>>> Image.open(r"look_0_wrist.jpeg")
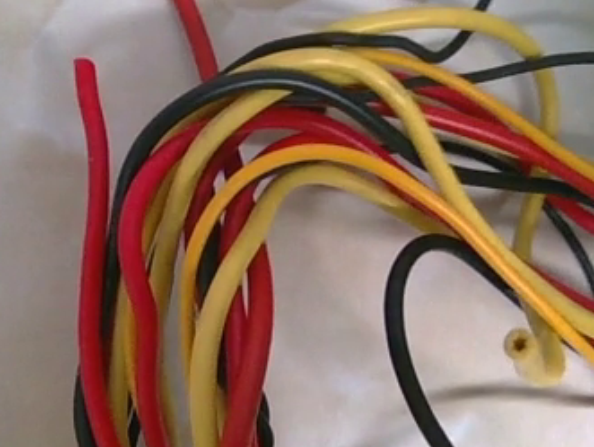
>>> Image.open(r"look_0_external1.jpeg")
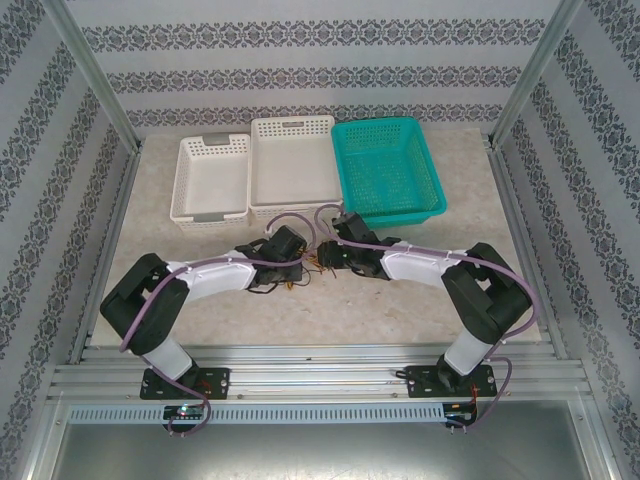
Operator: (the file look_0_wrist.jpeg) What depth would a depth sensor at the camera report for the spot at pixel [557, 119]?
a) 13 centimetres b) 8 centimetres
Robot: a)
